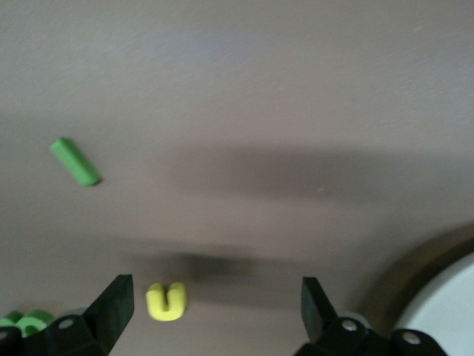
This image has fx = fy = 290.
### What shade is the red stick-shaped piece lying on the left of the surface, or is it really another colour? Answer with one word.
Green

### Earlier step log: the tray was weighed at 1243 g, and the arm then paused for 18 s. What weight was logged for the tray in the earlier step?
The tray was logged at 1243 g.

### Please estimate how far the spot at pixel (x=444, y=312) lies ahead of the gripper tips along its pointing axis. Roughly is fine. Tell me briefly.
Estimated 19 mm.

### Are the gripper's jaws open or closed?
They are open.

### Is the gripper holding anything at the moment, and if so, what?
The gripper doesn't appear to be holding anything.

